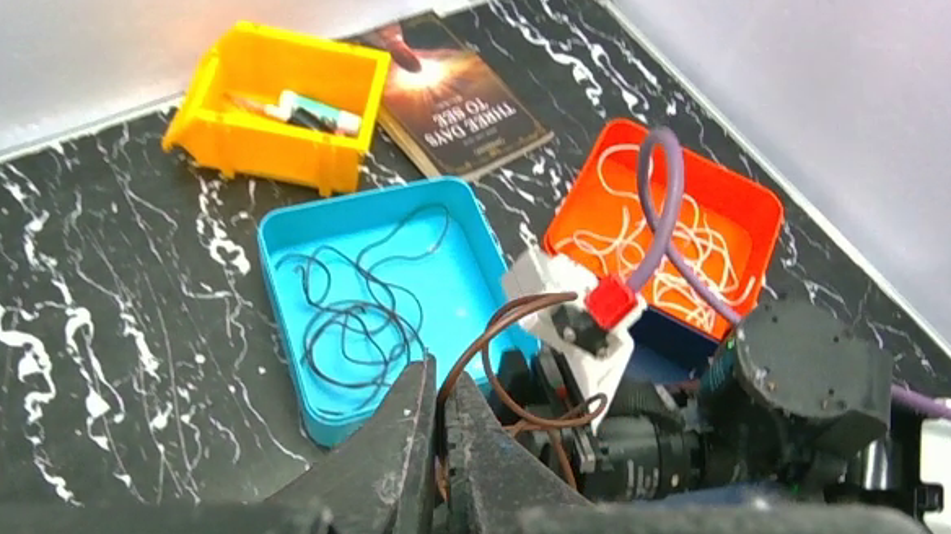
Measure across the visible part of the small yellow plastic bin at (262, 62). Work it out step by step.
True size ≈ 13.3 cm
Edges: (260, 175), (290, 33)
Size in the image = √((290 - 260)² + (175 - 33)²) = 145 px
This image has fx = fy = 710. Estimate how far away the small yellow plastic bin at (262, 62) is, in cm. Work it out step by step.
Depth = focal length · true size / size in the image = 710 · 13.3 / 145 = 65.1 cm
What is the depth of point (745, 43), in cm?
77.0
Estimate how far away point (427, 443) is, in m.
0.107
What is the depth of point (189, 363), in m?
0.548
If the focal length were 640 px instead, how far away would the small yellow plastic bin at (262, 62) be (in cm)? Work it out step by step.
Depth = focal length · true size / size in the image = 640 · 13.3 / 145 = 58.7 cm
